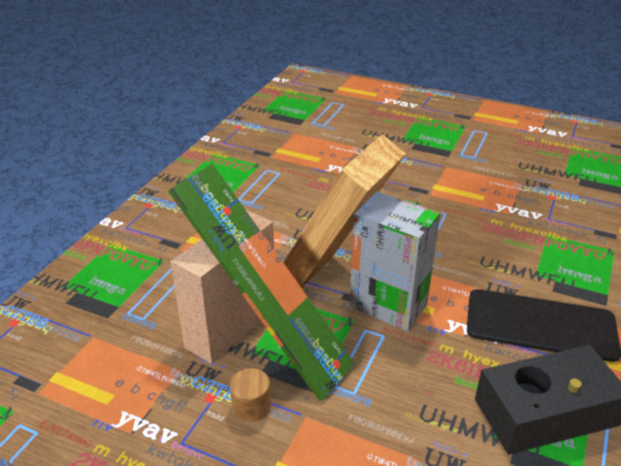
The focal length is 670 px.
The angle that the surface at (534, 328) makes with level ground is 0 degrees.
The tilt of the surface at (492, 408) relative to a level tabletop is 90 degrees.
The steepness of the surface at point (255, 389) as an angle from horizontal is 0 degrees.
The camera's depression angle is 37 degrees.
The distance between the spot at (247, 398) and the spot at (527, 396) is 10.1 inches.
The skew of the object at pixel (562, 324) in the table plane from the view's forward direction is 76 degrees.
